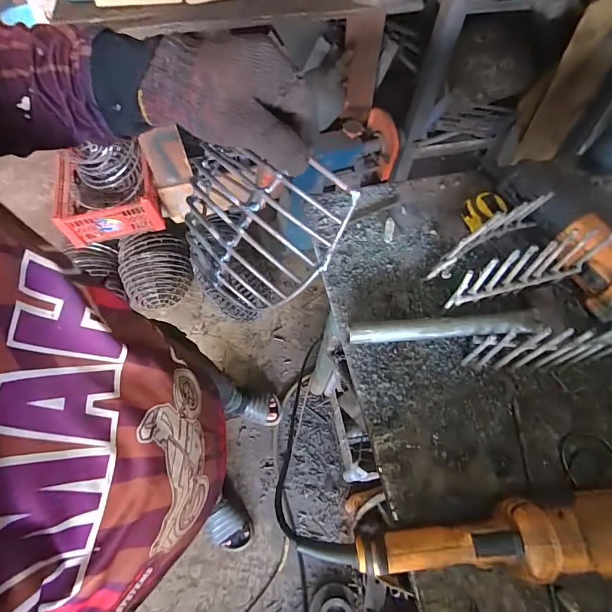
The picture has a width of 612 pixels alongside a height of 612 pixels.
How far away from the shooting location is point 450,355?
0.43 m

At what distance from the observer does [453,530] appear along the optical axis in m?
0.33

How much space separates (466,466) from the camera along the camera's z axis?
0.39 meters

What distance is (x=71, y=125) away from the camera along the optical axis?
0.976ft

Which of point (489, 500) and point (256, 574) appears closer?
point (489, 500)

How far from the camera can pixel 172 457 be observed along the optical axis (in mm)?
276

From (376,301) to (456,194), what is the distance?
20.1 cm

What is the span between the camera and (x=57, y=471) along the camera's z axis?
0.22 metres

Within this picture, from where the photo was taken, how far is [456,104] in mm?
1194

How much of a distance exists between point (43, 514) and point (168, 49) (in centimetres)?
30.2

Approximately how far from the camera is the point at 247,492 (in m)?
1.16

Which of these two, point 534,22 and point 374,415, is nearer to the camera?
point 374,415

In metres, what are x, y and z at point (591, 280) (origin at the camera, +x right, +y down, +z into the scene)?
(0.323, -0.029, 0.432)

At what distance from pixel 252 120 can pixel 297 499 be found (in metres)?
1.14

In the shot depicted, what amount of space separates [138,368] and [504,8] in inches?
47.84

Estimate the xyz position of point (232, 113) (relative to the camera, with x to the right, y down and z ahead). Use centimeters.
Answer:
(-5.3, -13.8, 27.1)

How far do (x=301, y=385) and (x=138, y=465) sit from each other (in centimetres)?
105.2

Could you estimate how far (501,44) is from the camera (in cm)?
116.1

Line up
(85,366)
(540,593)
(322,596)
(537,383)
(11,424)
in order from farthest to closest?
(322,596) > (537,383) > (540,593) > (85,366) > (11,424)

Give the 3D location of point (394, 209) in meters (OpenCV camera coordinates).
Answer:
(0.117, -0.129, 0.507)

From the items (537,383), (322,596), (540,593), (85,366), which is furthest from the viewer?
(322,596)

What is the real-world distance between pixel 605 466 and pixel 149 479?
1.409 ft

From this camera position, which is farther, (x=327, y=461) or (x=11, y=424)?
(x=327, y=461)
